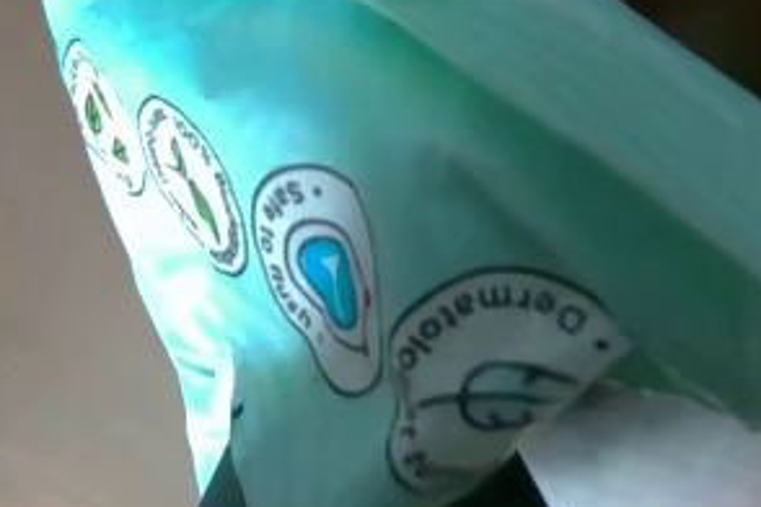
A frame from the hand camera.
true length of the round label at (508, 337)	0.018 m
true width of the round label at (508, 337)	0.012 m
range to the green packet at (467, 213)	0.064 m
